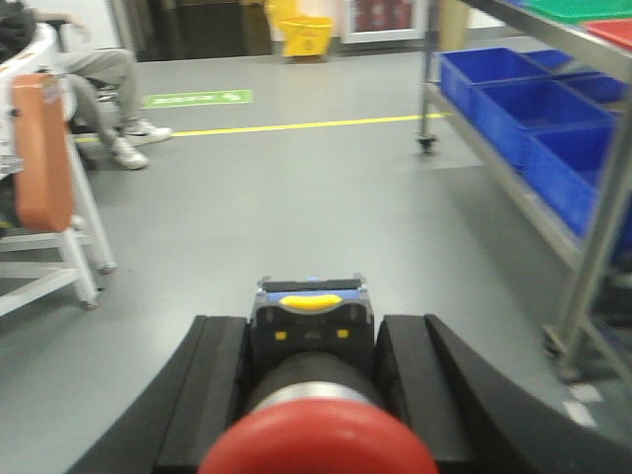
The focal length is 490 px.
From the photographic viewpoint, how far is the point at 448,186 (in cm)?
234.5

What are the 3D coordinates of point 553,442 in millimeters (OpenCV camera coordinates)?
(33, 30, 67)

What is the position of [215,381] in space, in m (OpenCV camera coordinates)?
(-0.018, 0.030, 0.092)

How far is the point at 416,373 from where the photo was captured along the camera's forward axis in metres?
0.10

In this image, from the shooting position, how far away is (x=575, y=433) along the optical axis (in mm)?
70

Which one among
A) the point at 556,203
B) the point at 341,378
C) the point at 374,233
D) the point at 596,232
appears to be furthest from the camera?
the point at 374,233

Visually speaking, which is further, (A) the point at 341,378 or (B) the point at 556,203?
(B) the point at 556,203

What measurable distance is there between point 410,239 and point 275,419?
77.20 inches

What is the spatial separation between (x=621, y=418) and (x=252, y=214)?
4.991 feet

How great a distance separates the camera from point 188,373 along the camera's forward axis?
0.09m

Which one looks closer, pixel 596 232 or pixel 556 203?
pixel 596 232

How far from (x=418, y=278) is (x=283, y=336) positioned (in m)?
1.72

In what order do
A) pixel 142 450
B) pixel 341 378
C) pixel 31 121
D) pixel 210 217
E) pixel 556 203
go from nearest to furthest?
pixel 142 450, pixel 341 378, pixel 31 121, pixel 556 203, pixel 210 217

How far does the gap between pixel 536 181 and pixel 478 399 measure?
62.17 inches

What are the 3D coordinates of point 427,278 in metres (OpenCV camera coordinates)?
(0.411, 0.206, 1.780)

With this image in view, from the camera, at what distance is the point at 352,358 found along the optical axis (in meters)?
0.11

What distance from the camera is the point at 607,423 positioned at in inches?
49.46

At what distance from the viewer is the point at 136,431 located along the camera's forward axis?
0.246ft

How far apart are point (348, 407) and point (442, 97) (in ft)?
7.70

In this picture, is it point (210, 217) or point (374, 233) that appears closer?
point (374, 233)

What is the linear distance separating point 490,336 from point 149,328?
3.611 feet

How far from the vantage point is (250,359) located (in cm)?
10.7

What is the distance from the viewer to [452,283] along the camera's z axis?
1.75 metres
